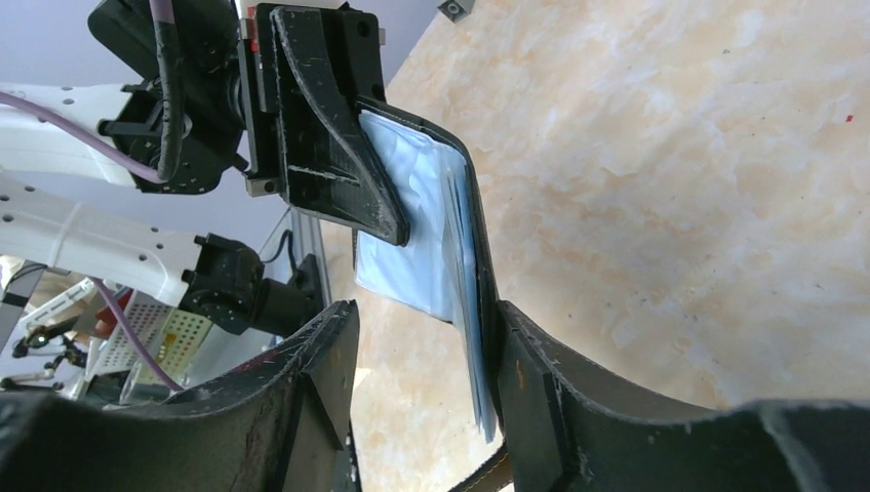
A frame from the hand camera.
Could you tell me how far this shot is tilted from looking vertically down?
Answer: ~56°
